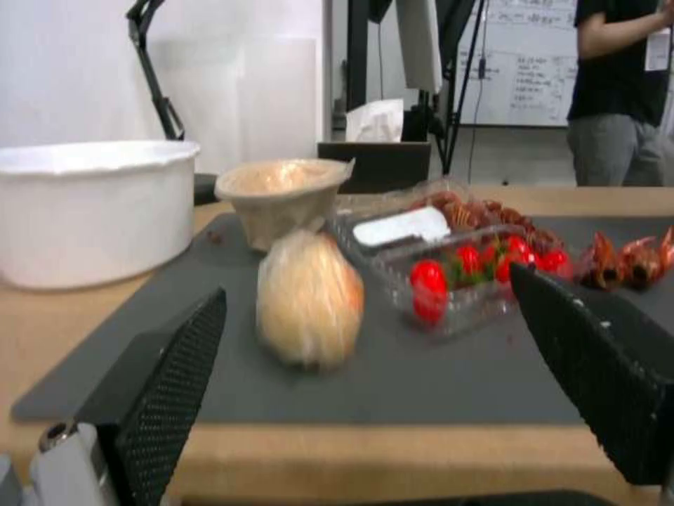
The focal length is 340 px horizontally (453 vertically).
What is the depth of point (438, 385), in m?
0.22
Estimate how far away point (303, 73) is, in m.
0.70
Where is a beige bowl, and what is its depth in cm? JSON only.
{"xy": [279, 197], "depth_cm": 34.7}
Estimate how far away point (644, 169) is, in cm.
139.1
